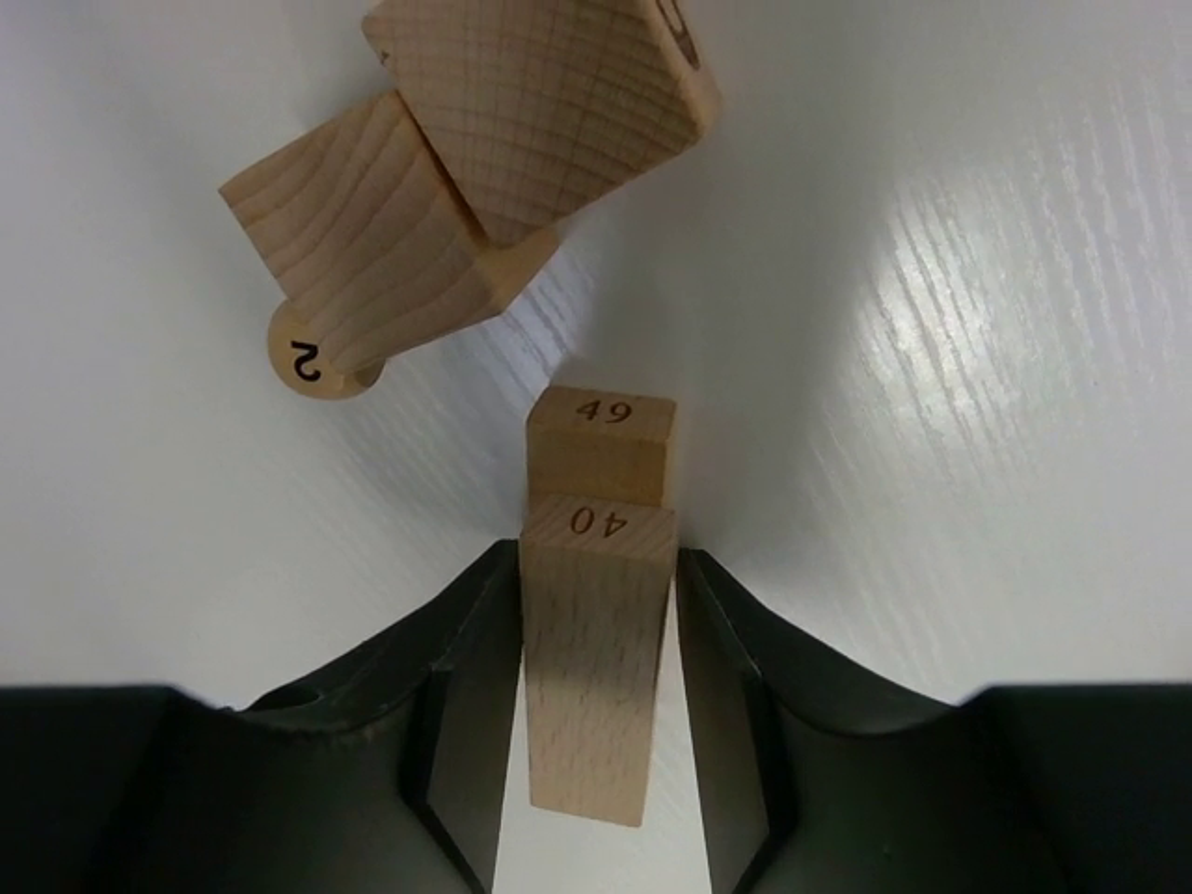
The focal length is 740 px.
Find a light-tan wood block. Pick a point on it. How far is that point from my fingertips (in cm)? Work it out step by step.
Where the fingertips would meet: at (595, 562), depth ≈ 14.9 cm
Light-tan wood block: at (598, 557), depth ≈ 12.1 cm
Ahead = object depth - fingertip depth = 12.1 - 14.9 = -2.8 cm
Right of the fingertips ≈ 0.1 cm
Down from the fingertips ≈ -0.5 cm
Straight-line distance = √(ahead² + right² + down²) = √((-2.8)² + 0.1² + (-0.5)²) = 2.8 cm
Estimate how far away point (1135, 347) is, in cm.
11.1
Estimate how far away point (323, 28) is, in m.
0.108
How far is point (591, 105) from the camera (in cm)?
8.1
